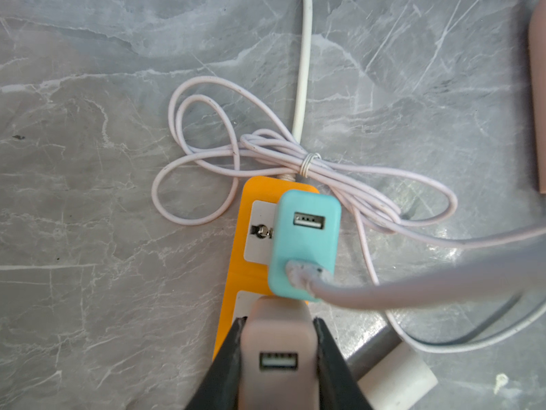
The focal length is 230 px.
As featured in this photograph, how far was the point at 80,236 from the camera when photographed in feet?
0.576

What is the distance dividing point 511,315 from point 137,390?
26.6cm

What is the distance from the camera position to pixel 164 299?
0.169 metres

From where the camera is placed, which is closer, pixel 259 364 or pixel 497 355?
pixel 259 364

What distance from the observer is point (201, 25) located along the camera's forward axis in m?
0.185

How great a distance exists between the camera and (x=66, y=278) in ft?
0.569

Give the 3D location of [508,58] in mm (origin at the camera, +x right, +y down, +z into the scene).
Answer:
(185, -107, 172)

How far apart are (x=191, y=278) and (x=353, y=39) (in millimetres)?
212

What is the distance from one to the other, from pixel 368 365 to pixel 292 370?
4.68 inches

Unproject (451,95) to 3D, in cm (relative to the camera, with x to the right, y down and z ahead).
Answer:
(13.8, -7.9, 17.2)

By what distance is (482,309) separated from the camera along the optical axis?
0.159 metres

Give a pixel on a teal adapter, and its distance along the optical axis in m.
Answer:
[304,241], 0.095 m

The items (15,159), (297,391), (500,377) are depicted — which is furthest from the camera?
(15,159)

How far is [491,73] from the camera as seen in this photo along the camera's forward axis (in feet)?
0.563

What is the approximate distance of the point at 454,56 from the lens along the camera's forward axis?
17.4 cm

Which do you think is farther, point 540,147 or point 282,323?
point 540,147

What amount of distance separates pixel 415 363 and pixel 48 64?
1.103ft

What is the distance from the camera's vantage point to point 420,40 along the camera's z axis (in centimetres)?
17.6

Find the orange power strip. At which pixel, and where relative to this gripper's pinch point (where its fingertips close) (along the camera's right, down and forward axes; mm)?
[239, 231], offset (-24, -34, 43)
